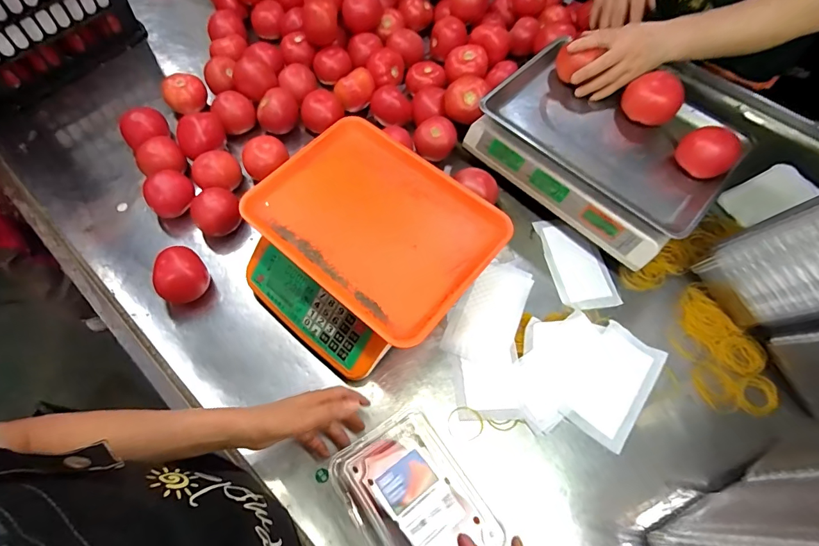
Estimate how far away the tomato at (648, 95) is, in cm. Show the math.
Edges: (620, 98), (684, 98)
Actual size ~ 9.8 cm
Size in the image = 684 - 620 = 64 px
Focal length ~ 410 px
Distance from the camera = focal length * actual size / size in the image = 410 * 9.8 / 64 = 62.8 cm
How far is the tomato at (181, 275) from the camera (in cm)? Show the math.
Edges: (181, 245), (181, 305)
Actual size ~ 8.7 cm
Size in the image = 305 - 245 = 60 px
Distance from the camera = focal length * actual size / size in the image = 410 * 8.7 / 60 = 59.4 cm
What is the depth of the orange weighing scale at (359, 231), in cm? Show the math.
Edges: (258, 182), (433, 331)
Actual size ~ 32.2 cm
Size in the image = sqrt((433 - 258)**2 + (331 - 182)**2) = 230 px
Distance from the camera = focal length * actual size / size in the image = 410 * 32.2 / 230 = 57.4 cm
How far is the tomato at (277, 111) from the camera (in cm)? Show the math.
Edges: (278, 86), (278, 135)
Actual size ~ 8.7 cm
Size in the image = 135 - 86 = 49 px
Distance from the camera = focal length * actual size / size in the image = 410 * 8.7 / 49 = 72.8 cm
